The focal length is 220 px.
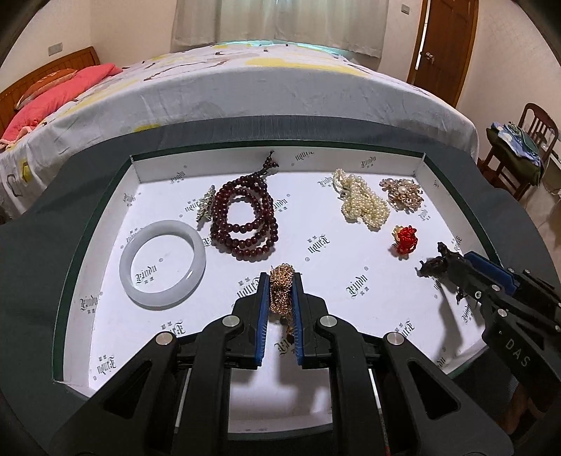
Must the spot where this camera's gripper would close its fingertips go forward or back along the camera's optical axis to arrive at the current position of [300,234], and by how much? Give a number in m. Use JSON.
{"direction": "forward", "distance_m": 0.032}

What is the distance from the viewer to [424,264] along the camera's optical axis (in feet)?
0.465

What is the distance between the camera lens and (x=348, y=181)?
193 millimetres

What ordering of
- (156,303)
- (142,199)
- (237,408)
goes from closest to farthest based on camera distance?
(237,408) < (156,303) < (142,199)

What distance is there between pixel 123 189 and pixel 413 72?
7.538 feet

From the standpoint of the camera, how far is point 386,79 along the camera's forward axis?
395 mm

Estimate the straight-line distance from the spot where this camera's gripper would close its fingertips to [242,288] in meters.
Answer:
0.025

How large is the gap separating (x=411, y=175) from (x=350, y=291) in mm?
180

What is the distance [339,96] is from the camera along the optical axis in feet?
1.111

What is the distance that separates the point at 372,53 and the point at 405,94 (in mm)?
1534

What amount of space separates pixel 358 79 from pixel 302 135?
18.6 cm

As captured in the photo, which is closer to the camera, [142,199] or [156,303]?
[156,303]

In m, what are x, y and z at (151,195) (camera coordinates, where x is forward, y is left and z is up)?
(0.182, 0.126, 0.031)

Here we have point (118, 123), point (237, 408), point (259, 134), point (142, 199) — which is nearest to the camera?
point (237, 408)

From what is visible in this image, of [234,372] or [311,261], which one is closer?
[234,372]

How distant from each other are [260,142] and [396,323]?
184 millimetres

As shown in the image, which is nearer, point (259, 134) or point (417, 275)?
point (417, 275)

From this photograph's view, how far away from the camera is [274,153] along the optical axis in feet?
0.639

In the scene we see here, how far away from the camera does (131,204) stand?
0.174 metres

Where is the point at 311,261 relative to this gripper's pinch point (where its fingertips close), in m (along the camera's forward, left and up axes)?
(0.017, -0.021, 0.011)

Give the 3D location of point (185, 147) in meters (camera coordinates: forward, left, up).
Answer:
(0.180, 0.089, 0.074)

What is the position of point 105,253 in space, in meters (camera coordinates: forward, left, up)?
(0.130, 0.141, -0.021)

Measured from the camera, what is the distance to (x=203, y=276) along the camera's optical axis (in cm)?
13.5

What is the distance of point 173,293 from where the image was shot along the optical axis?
12.2 centimetres

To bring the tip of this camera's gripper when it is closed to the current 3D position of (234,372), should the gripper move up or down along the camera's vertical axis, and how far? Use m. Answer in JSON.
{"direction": "down", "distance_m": 0.046}

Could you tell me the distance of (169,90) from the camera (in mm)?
305

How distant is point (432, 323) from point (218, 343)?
14.4cm
